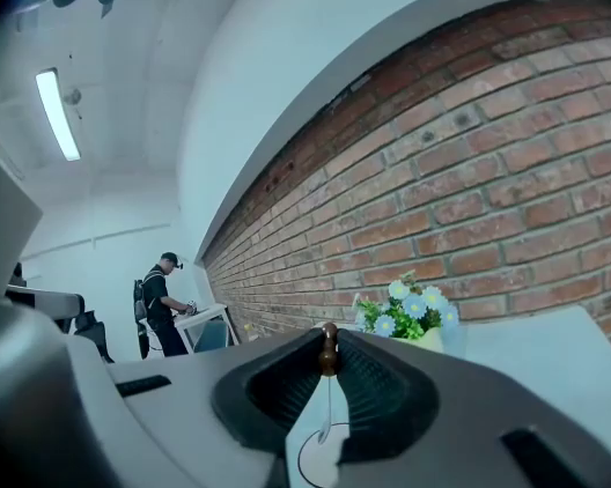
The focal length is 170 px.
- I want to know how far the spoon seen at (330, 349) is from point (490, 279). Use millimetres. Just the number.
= 393
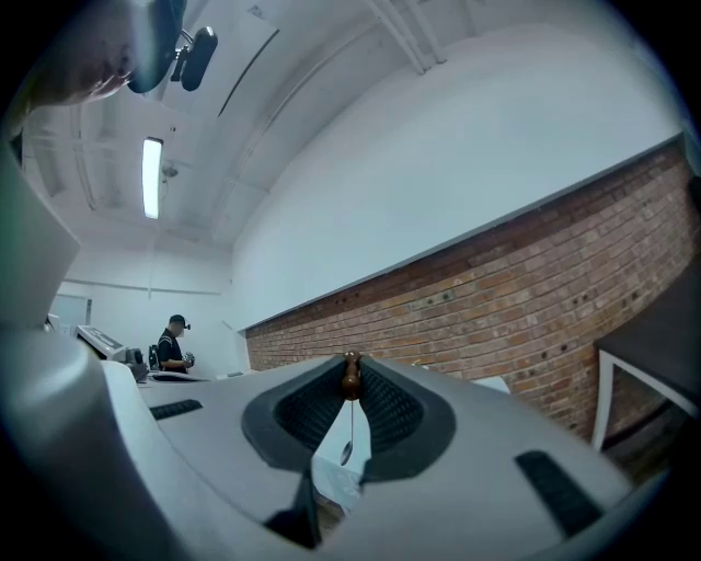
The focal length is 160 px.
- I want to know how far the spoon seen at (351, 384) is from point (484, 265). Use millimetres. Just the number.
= 845
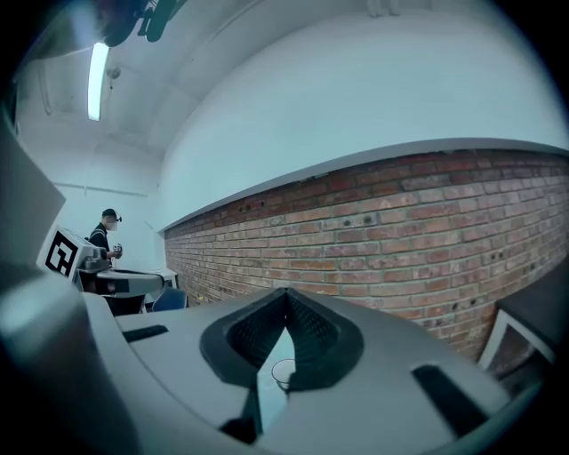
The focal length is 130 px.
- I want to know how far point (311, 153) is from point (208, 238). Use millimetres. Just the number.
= 1054
